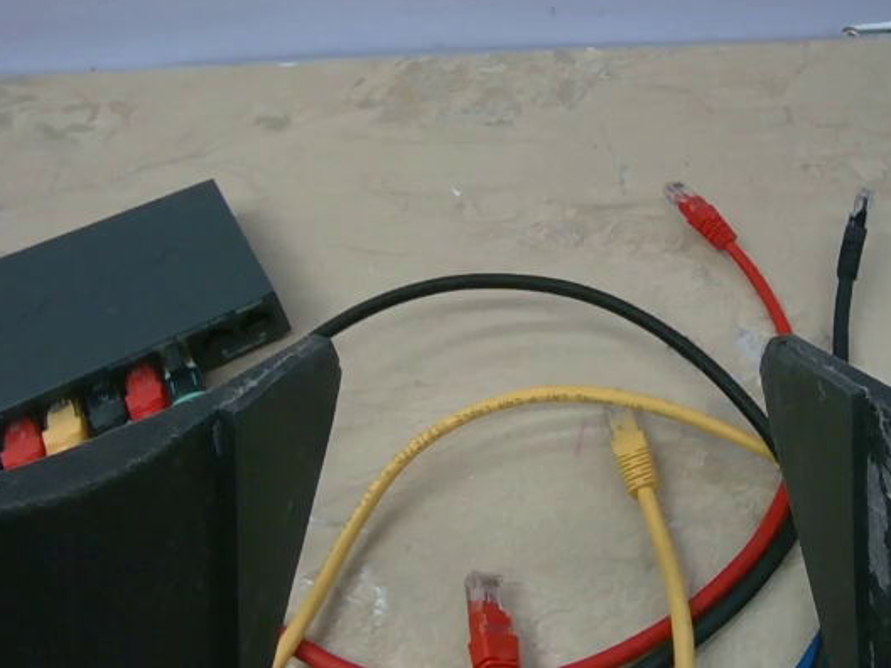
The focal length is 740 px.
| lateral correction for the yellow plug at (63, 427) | left |
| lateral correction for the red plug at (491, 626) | left |
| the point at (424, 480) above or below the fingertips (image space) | below |
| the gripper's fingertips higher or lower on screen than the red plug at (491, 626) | higher |
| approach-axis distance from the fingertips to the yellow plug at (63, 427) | 0.06 metres |
